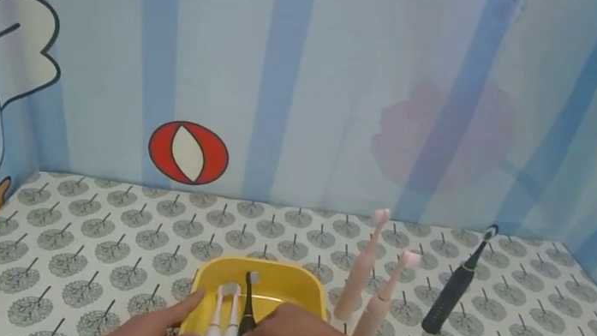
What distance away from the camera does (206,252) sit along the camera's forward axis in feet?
2.193

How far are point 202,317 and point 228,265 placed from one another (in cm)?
8.0

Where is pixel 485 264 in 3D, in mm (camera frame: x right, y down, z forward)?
(321, 186, 787)

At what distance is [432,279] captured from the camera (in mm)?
721

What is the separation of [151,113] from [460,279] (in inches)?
21.13

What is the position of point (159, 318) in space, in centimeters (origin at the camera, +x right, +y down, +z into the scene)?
(-14.3, 17.1, 44.0)

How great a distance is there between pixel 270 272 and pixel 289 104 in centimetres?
29.2

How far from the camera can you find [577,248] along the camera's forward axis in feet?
2.814

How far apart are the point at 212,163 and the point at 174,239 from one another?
16.8 cm

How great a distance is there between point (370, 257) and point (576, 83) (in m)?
0.451

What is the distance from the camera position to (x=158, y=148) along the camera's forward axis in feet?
2.493

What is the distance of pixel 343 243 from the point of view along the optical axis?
0.756m

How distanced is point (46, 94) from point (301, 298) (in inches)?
21.13

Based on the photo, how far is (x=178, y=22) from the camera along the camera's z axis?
2.078ft

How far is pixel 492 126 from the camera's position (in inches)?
29.28

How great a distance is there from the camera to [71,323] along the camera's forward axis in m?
0.514

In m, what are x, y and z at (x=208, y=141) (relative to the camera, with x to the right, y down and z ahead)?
(-0.156, -0.051, 0.751)

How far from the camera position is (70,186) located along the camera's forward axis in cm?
73.7
